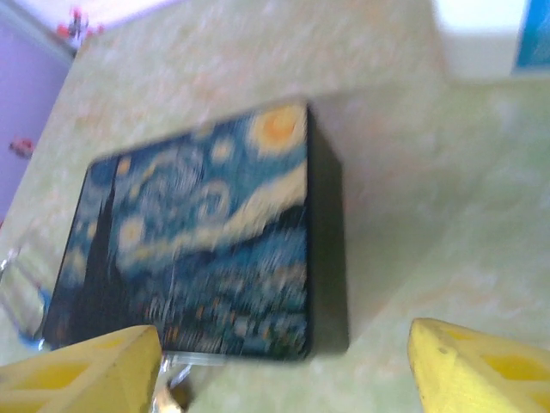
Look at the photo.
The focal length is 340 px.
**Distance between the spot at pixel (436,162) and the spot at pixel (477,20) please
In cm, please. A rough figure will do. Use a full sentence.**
The straight-line distance between the spot at pixel (436,162) and the spot at pixel (477,20) is 10 cm.

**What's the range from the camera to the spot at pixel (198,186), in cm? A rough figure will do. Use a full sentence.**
The camera is separated from the spot at pixel (198,186) by 26 cm.

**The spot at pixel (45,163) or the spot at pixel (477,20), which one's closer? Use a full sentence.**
Between the spot at pixel (45,163) and the spot at pixel (477,20), the nearer to the camera turns out to be the spot at pixel (477,20).

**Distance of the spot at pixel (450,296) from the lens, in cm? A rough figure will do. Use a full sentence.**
The depth of the spot at pixel (450,296) is 23 cm.

